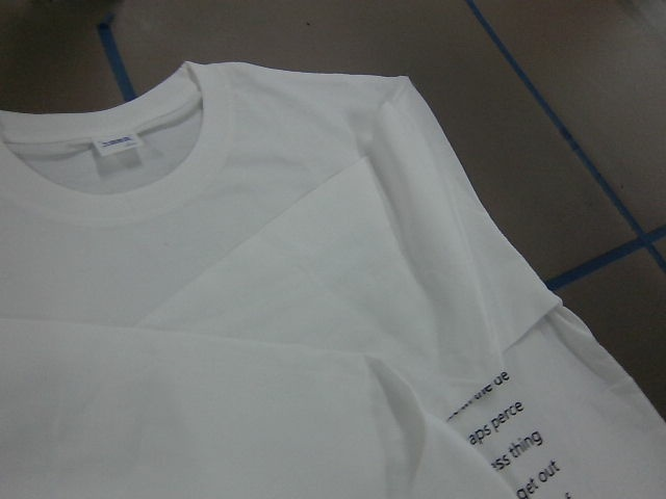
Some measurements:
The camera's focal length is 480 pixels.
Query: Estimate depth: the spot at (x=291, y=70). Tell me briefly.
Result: Approximately 44.1 cm.
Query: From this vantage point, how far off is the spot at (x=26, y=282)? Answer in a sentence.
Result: It's 30.3 cm away.
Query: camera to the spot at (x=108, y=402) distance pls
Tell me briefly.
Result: Maybe 28.6 cm.
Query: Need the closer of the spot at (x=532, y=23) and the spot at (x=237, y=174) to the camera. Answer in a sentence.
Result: That would be the spot at (x=237, y=174).
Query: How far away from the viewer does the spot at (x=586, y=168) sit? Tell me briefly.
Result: Roughly 48.7 cm.
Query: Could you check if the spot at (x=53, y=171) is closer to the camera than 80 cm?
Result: yes
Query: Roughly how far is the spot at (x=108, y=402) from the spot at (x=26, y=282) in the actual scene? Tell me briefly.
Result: roughly 9.4 cm
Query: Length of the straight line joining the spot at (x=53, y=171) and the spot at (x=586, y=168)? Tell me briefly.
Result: Just about 47.6 cm.
